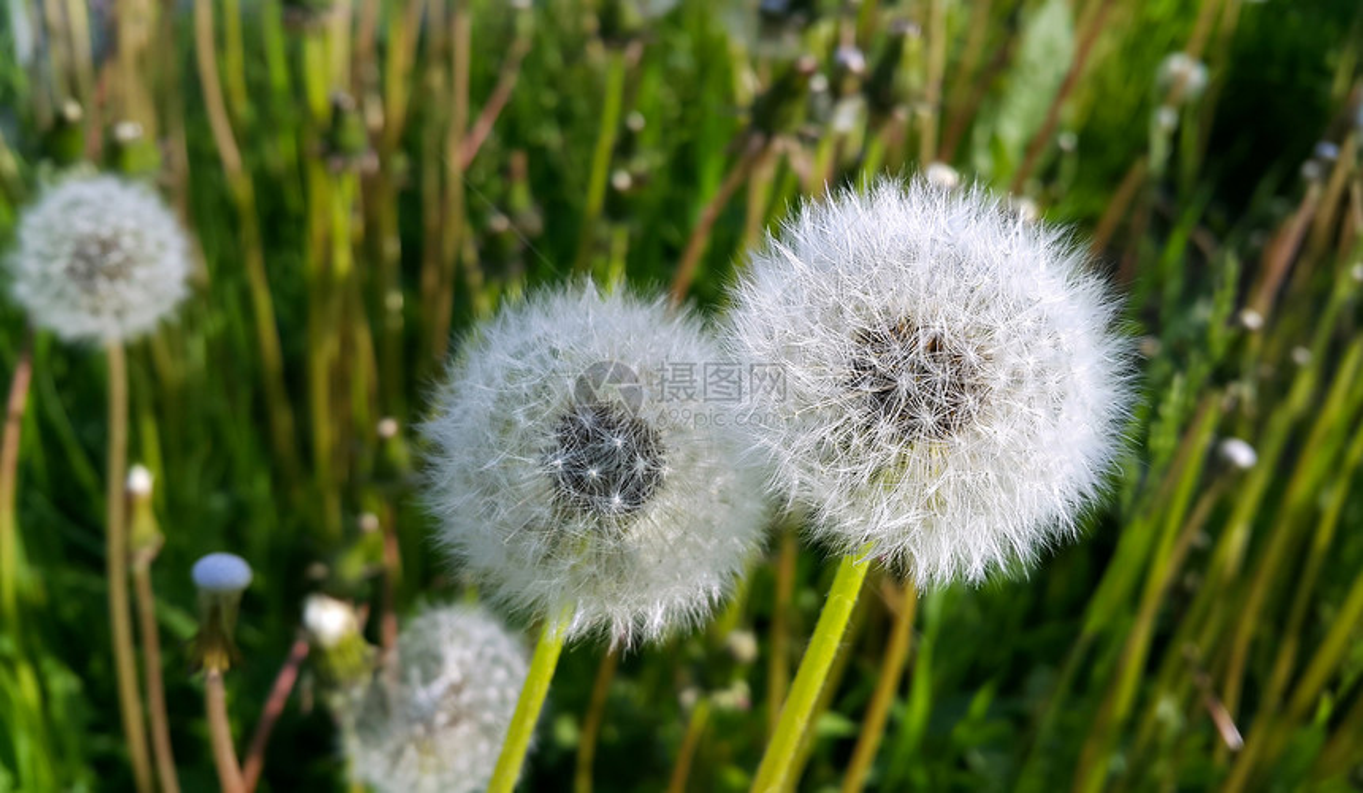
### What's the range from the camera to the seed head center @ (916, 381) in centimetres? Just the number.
16.0

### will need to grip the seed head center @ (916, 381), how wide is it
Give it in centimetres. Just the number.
1.4

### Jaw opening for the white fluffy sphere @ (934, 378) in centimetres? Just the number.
4.4

